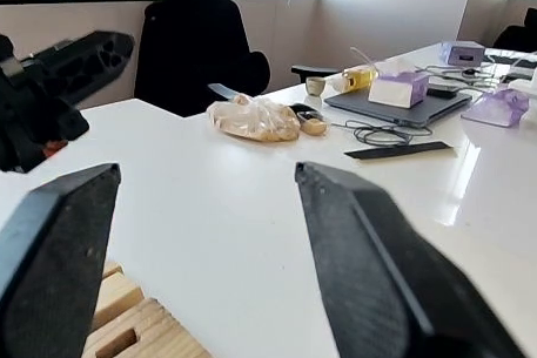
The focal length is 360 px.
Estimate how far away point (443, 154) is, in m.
0.66
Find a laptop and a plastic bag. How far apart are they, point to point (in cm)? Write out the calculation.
Laptop: pixel (354, 101), depth ~ 89.1 cm
Plastic bag: pixel (257, 119), depth ~ 72.3 cm
Gap across the image ~ 26.7 cm
Depth gap = 89.1 - 72.3 = 16.8 cm
Total distance = sqrt(gap across the image**2 + depth gap**2) = sqrt(26.7**2 + 16.8**2) = 31.5 cm
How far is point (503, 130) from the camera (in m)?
0.76
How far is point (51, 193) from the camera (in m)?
0.08
